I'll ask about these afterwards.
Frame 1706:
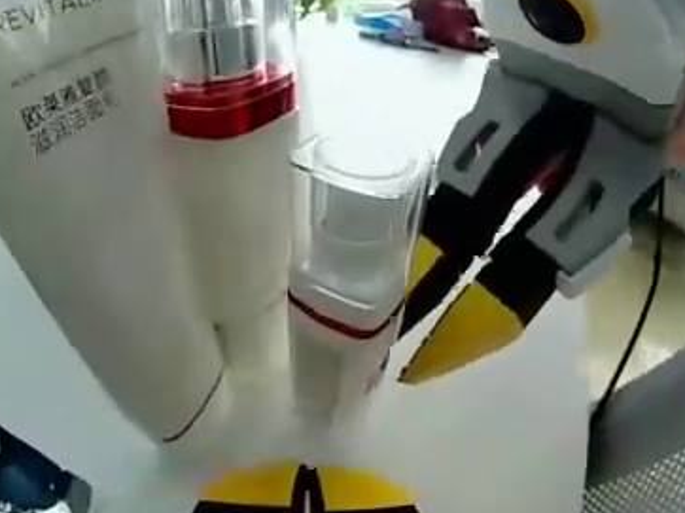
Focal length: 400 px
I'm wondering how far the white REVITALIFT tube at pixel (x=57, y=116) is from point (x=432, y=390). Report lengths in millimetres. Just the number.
178
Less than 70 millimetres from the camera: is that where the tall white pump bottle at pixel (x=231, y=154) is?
No.
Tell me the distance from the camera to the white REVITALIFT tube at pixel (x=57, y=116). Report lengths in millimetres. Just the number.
52
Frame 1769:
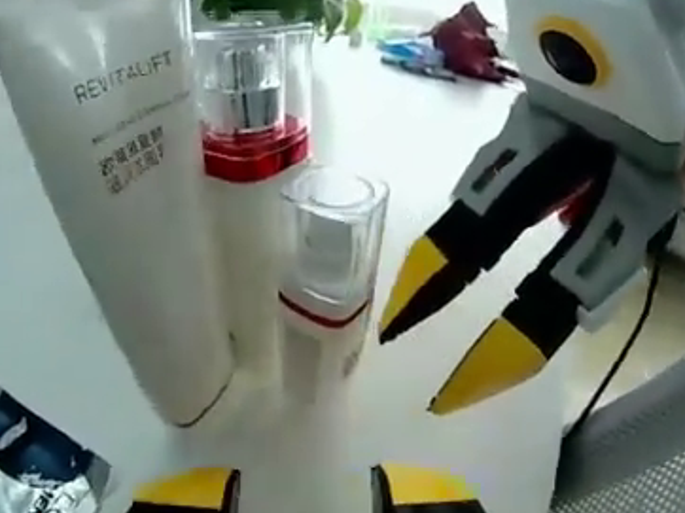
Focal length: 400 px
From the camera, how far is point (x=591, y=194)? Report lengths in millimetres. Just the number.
135
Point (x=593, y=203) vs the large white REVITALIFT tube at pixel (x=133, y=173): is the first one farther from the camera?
Yes.
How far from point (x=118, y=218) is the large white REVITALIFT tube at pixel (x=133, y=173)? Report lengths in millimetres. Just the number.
11
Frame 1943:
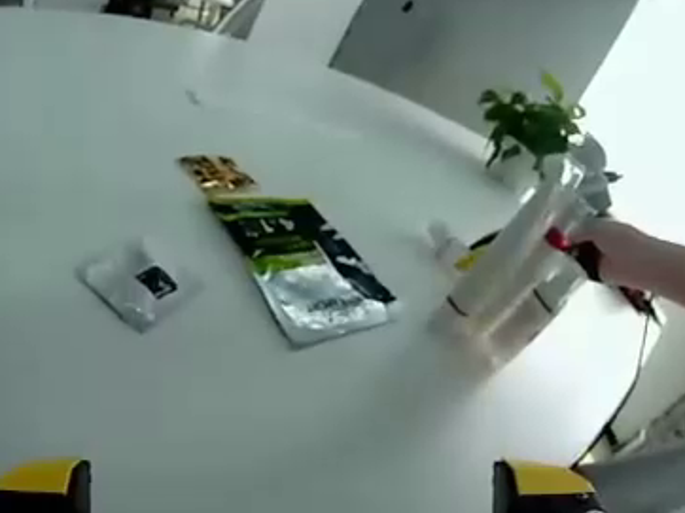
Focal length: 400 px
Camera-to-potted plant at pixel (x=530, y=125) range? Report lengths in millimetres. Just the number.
954
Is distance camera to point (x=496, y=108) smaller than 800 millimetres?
No.
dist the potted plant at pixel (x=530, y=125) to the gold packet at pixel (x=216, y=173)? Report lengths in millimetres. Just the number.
900
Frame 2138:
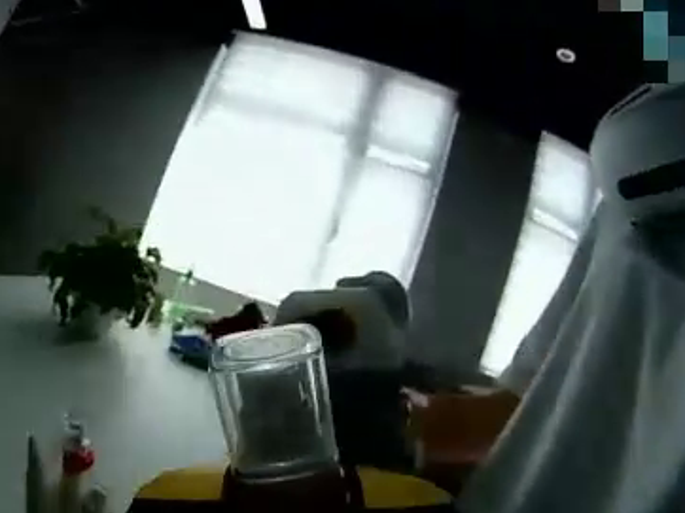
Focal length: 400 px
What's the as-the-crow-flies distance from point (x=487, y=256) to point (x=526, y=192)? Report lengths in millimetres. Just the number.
589
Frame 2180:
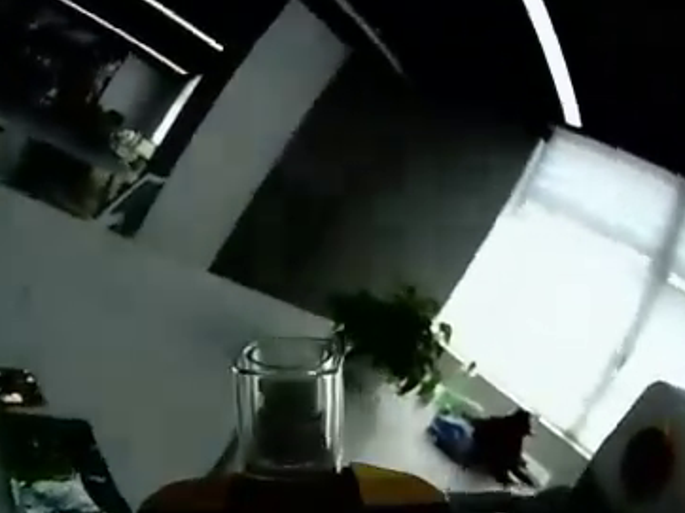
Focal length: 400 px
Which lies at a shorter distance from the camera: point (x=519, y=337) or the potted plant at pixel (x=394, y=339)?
potted plant at pixel (x=394, y=339)
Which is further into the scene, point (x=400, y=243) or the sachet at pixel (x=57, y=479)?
point (x=400, y=243)
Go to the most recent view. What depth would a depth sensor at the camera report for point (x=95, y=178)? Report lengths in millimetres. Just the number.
3185
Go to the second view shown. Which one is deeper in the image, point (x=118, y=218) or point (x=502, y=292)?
point (x=502, y=292)
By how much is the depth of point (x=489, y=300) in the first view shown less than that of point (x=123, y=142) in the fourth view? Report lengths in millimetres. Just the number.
2356
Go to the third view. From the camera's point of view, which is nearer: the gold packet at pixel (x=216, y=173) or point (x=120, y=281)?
point (x=120, y=281)
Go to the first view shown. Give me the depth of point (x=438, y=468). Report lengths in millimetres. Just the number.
149
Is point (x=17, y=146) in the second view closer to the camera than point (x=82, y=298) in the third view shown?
No.
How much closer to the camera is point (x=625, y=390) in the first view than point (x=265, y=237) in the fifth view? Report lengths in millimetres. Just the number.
3621
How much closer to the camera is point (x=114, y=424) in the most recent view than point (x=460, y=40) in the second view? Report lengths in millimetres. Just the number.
490
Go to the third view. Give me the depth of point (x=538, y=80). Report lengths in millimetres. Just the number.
2344
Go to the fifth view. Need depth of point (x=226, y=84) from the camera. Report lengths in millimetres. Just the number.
2697
